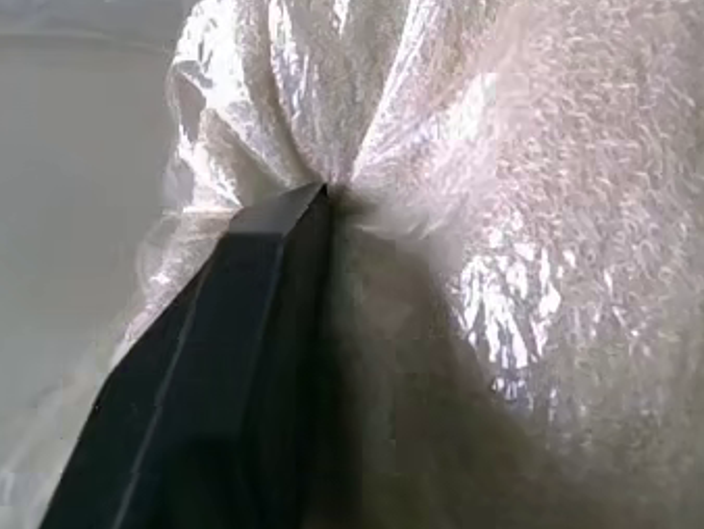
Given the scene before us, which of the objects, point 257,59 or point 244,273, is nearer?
point 244,273

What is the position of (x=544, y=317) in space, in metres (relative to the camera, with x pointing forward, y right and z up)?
(0.065, 0.015, -0.004)

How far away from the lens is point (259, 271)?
7.2 cm

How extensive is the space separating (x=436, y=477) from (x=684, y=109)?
0.04m

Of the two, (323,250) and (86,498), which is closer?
(86,498)

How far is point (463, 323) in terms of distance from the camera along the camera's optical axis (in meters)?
0.07

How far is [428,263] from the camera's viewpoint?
7.8cm

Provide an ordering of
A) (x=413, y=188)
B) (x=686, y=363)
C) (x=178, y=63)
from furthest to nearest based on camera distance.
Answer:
(x=178, y=63)
(x=413, y=188)
(x=686, y=363)

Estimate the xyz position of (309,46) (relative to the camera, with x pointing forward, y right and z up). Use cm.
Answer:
(9.8, -0.5, 2.6)

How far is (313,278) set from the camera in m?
0.08

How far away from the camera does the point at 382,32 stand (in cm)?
9.3

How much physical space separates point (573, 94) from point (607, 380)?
0.93 inches

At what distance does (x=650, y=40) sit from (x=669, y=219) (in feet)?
0.05

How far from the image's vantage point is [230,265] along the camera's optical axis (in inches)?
2.92

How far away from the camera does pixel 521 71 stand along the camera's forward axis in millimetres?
73

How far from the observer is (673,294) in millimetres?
60

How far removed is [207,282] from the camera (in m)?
0.07

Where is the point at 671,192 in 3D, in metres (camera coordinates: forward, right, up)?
(0.061, 0.025, 0.005)

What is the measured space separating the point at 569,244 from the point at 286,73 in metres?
0.05

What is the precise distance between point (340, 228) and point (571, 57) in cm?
3.5

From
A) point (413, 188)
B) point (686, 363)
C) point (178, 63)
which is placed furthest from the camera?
point (178, 63)
